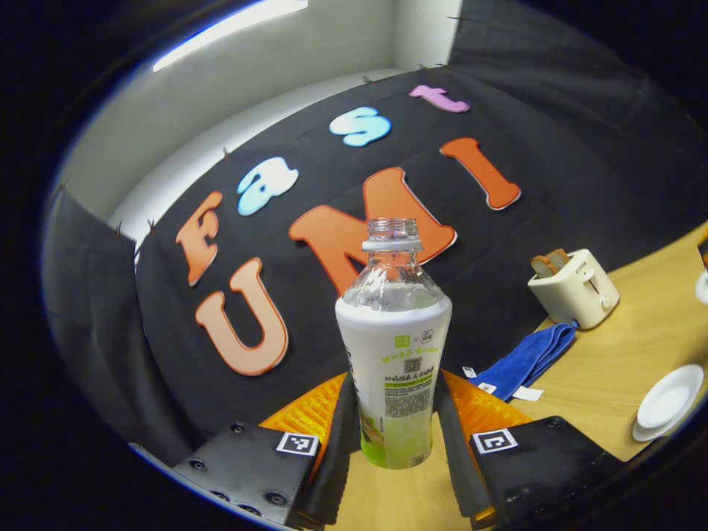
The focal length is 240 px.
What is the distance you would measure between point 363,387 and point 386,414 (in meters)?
0.02

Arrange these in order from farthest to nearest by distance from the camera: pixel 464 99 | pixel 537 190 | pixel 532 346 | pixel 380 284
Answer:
pixel 464 99 → pixel 537 190 → pixel 532 346 → pixel 380 284

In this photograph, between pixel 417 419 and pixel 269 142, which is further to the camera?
pixel 269 142

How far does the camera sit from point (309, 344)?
0.50 m

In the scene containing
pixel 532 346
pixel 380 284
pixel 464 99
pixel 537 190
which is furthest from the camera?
pixel 464 99

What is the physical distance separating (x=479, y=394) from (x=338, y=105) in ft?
3.58

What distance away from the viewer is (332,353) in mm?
490

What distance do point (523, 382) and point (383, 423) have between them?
0.39 meters

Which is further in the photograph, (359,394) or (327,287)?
(327,287)

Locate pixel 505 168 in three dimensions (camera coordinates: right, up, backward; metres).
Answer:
(0.451, 0.349, -0.559)

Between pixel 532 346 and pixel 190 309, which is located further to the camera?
pixel 190 309

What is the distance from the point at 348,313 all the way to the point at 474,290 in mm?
502

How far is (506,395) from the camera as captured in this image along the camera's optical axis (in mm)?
301

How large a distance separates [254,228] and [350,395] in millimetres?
632

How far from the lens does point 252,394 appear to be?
47.7cm

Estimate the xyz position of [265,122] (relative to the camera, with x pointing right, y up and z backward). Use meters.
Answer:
(-0.511, 0.853, -0.973)

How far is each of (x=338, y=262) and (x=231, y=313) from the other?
330 mm

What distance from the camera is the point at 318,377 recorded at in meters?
0.48

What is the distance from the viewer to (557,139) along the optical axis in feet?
1.46

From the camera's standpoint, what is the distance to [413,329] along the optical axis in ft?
0.28

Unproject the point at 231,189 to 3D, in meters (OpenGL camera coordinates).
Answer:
(-0.472, 0.320, -0.761)

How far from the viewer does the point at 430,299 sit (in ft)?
0.30

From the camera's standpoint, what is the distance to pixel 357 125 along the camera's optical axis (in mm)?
714
